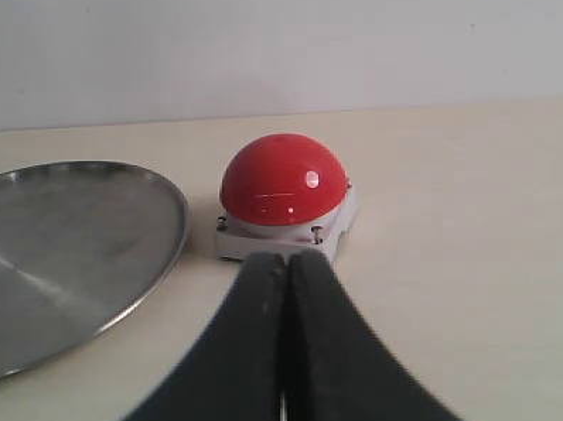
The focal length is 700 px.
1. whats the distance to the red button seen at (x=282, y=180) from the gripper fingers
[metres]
0.346 m
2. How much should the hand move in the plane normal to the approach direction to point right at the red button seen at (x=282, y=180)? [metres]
right by 0.004 m and down by 0.135 m
